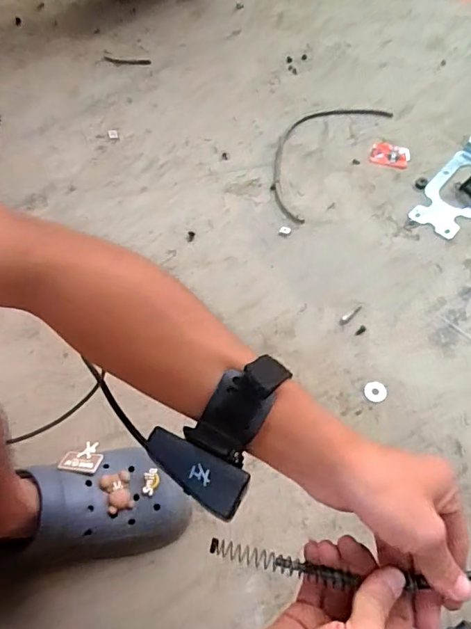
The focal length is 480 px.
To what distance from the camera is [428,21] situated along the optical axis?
3.657 ft

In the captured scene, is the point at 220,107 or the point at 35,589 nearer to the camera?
the point at 35,589

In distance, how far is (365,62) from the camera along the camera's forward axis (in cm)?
104.4

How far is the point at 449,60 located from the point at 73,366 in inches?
39.59

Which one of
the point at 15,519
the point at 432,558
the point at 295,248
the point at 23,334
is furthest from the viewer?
the point at 295,248

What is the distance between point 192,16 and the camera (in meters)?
1.12

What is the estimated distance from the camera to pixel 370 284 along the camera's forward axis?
0.74 meters

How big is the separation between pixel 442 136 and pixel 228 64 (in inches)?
17.91

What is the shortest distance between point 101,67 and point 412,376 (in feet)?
2.81

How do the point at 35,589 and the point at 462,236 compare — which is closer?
the point at 35,589

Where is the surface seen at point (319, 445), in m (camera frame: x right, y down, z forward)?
(0.051, 0.080, 0.298)

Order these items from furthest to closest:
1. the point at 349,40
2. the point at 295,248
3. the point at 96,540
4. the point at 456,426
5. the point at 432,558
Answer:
the point at 349,40 > the point at 295,248 > the point at 456,426 > the point at 96,540 > the point at 432,558

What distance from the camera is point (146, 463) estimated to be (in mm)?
562

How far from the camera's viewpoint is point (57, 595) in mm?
531

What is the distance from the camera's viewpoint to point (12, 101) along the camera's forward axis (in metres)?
0.95

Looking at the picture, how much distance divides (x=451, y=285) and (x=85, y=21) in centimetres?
95.3

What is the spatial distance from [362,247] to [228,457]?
55.5 cm

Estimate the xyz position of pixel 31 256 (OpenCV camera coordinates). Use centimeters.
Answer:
(-12.1, -3.5, 28.9)

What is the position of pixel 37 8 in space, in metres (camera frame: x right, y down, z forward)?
(-0.445, -0.689, 1.092)

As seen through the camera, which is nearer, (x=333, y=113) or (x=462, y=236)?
(x=462, y=236)

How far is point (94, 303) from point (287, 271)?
49.4 centimetres

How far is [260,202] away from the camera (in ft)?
2.74

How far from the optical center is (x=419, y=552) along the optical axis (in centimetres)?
28.9
